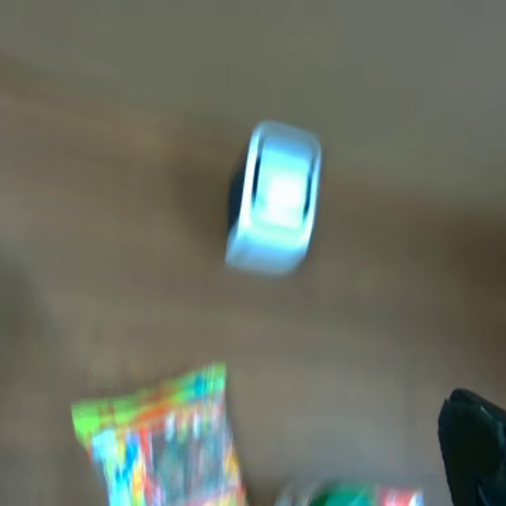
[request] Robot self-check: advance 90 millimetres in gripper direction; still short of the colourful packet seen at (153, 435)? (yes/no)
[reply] yes
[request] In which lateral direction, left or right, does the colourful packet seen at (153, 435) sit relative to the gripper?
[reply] left
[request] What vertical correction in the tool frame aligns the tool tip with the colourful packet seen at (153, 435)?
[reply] down 240 millimetres
